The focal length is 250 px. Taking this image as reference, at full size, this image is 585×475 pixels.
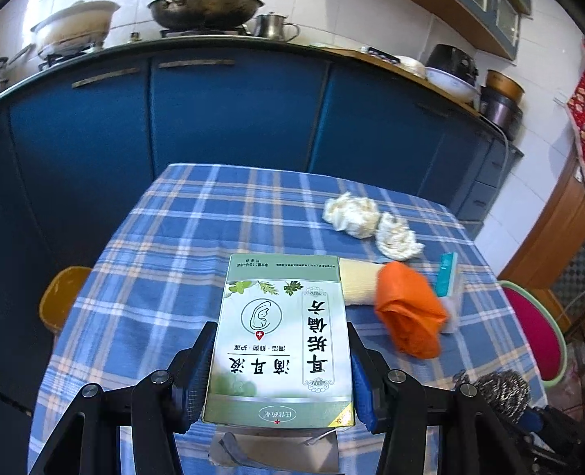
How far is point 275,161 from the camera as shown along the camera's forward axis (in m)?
0.607

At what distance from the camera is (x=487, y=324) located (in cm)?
24.0

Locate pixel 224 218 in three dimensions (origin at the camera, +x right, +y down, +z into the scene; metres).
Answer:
(-0.085, -0.025, 0.312)

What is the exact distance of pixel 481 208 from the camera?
1.113 meters

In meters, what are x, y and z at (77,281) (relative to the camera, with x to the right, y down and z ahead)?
(-0.656, 0.115, 0.554)

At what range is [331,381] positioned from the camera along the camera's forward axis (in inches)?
3.23

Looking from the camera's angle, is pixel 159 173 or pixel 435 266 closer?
pixel 435 266

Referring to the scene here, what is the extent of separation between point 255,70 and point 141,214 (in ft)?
1.229

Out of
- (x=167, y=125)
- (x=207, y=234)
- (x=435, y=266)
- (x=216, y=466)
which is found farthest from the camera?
(x=167, y=125)

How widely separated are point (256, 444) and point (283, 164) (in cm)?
60.7

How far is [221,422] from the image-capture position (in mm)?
69

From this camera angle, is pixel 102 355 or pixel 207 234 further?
pixel 207 234

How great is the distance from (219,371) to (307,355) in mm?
35

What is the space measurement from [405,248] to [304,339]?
0.229 meters

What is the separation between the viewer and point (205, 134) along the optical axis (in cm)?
50.0

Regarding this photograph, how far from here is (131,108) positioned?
39.1cm

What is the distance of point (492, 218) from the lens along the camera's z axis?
1167mm
